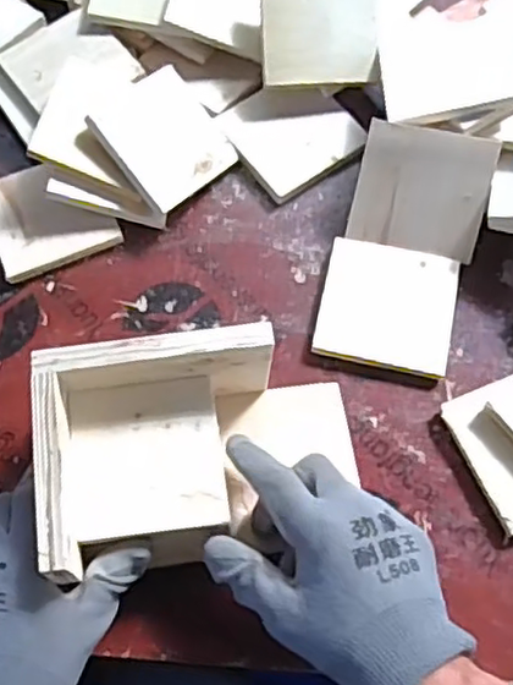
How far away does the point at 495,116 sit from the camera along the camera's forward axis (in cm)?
57.0

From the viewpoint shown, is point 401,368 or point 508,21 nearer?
point 401,368

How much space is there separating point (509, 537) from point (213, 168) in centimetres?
32.6

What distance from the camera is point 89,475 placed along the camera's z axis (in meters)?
0.458

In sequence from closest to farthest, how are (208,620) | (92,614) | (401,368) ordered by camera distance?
(92,614) < (208,620) < (401,368)

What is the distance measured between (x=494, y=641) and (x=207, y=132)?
15.69 inches

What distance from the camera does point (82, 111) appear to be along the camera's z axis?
0.565 metres

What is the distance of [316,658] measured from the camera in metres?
0.413

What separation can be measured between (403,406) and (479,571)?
11.2 cm

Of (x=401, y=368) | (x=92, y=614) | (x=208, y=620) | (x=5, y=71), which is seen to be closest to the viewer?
(x=92, y=614)

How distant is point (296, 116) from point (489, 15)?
0.170 meters

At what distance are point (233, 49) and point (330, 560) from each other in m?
0.405

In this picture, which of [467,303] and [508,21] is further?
[508,21]

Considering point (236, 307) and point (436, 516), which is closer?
point (436, 516)

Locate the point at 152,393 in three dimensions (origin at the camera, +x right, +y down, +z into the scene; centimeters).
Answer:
(-6.5, 3.1, 48.4)

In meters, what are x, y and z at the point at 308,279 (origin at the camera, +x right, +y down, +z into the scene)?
(0.036, -0.046, 0.579)

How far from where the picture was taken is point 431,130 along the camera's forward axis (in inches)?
22.21

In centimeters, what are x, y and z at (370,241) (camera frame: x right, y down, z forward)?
(8.1, -7.3, 58.3)

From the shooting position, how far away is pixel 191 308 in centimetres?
56.9

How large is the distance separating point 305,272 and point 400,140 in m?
0.112

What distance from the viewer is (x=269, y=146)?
0.612 meters

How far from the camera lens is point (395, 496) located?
20.55 inches

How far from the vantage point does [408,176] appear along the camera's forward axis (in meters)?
0.571
